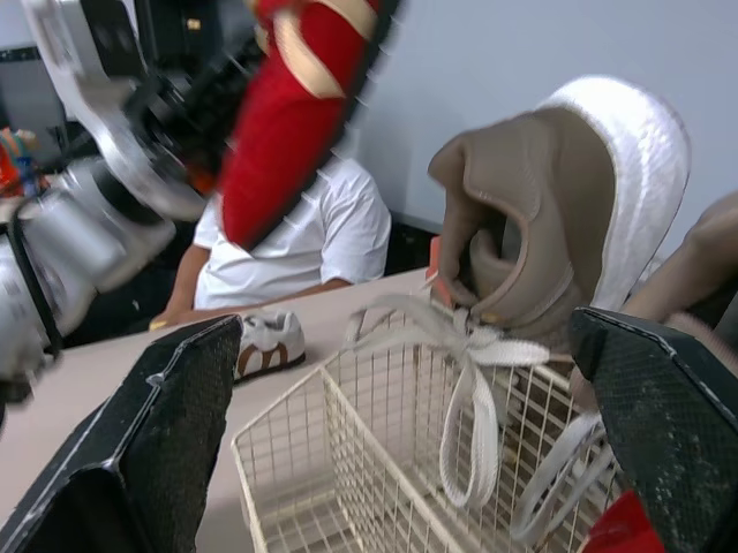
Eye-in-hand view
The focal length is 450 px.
Q1. What's the distance to pixel (588, 175) from the camera position, in millimetres?
A1. 205

Q2. Between the little white shoe and pixel (547, 183), what's closest to the camera?
A2. pixel (547, 183)

Q3. Looking at this photo, what's the depth of pixel (180, 494), in millimetres?
A3. 69

Q4. depth from camera for the person
Measure in millimetres.
A4. 934

